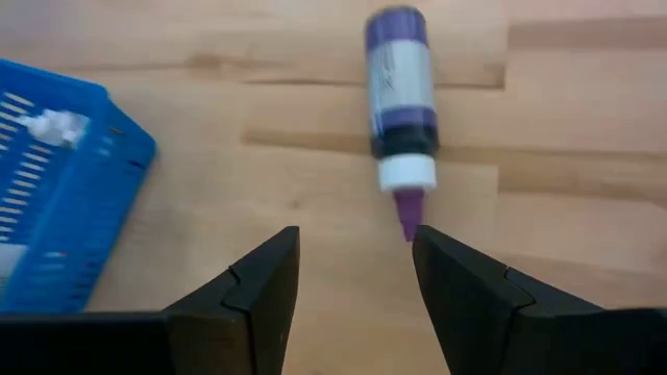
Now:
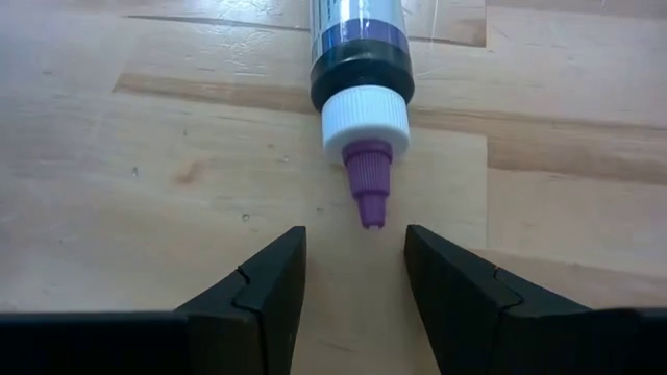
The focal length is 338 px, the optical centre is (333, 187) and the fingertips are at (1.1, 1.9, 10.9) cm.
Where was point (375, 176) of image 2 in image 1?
[413, 212]
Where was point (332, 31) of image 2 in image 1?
[382, 115]
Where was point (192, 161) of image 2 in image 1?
[299, 193]
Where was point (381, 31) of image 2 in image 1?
[415, 116]
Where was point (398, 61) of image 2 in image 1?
[427, 135]
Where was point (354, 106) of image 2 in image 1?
[398, 168]
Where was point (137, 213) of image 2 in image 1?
[268, 227]
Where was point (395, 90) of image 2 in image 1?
[425, 152]
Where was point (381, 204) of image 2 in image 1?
[416, 229]
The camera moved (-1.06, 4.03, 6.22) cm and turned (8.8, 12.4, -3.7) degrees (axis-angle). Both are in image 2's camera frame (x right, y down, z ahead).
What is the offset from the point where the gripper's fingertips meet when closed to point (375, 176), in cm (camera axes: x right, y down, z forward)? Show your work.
In image 1: (413, 212)
Lens distortion: small
Corrected for the turn = (413, 212) rotated by (-8.8, -12.4, 3.7) degrees = (336, 267)
Shift in y = 267 − 176 = 91 px
Pixels from centre = 267 − 187 = 80 px
Depth = (focal length × move down − pixels from centre × move ahead) / shift = (338 × 4.03 − 80 × 6.22) / 91 = (1362.14 − 497.6) / 91 = 864.54 / 91 = 9.5 cm
Right of the camera = (x − centre x) × depth / focal length = (375 − 333) × 9.5 / 338 = 1.2 cm
Down from the camera = (y − centre y) × depth / focal length = (176 − 187) × 9.5 / 338 = -0.3 cm
Offset = (right, down, depth) − fingertips = (1.2, -0.3, 9.5) − (1.1, 1.9, 10.9) = (0.1, -2.2, -1.4) cm
Is that point where the fingertips would close? no
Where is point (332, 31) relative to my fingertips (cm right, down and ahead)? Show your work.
In image 1: (382, 115)
Lens distortion: small
Corrected for the turn = (382, 115) rotated by (-8.8, -12.4, 3.7) degrees = (311, 169)
Shift in y = 169 − 31 = 138 px
Pixels from centre = 169 − 187 = -18 px
Depth = (focal length × move down − pixels from centre × move ahead) / shift = (338 × 4.03 − (-18) × 6.22) / 138 = (1362.14 − (-111.96)) / 138 = 1474.1 / 138 = 10.7 cm
Right of the camera = (x − centre x) × depth / focal length = (332 − 333) × 10.7 / 338 = 0.0 cm
Down from the camera = (y − centre y) × depth / focal length = (31 − 187) × 10.7 / 338 = -4.9 cm
Offset = (right, down, depth) − fingertips = (0.0, -4.9, 10.7) − (1.1, 1.9, 10.9) = (-1.1, -6.8, -0.2) cm
Is that point where the fingertips would close? no
